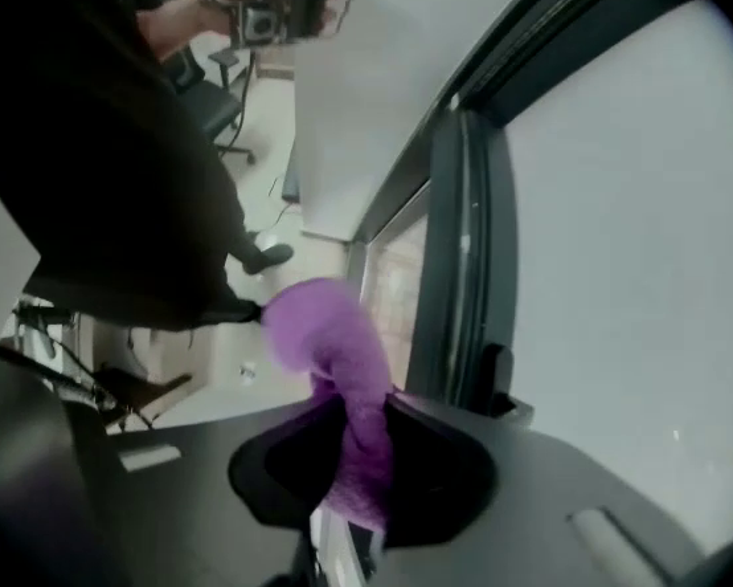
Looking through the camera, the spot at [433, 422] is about 6.6 cm away.
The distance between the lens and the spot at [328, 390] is 10.0 cm.
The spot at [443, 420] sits 6.5 cm from the camera.
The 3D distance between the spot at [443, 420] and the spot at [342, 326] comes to 6.5 cm.
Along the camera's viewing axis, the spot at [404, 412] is 7.9 cm out.
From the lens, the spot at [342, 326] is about 10.4 cm away.
